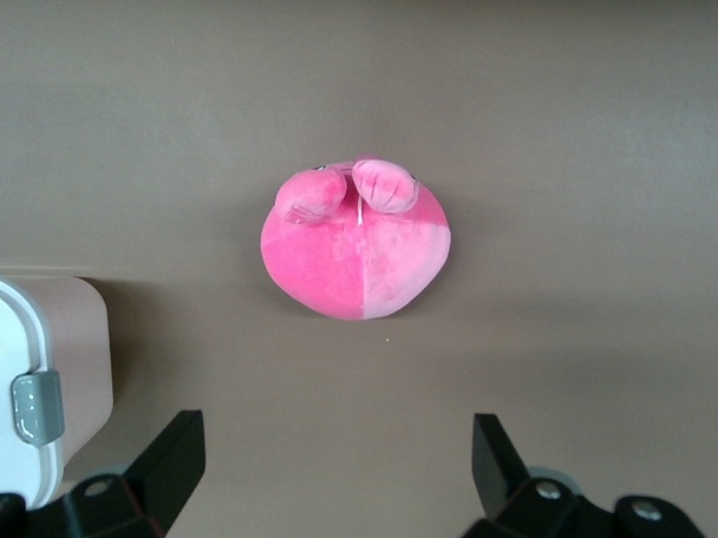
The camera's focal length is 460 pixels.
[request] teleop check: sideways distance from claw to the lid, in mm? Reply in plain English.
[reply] The horizontal offset in the image from the tool tip to the lid is 289 millimeters to the left.
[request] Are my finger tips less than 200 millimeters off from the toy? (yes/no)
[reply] No
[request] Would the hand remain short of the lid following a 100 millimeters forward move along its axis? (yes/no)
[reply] Yes
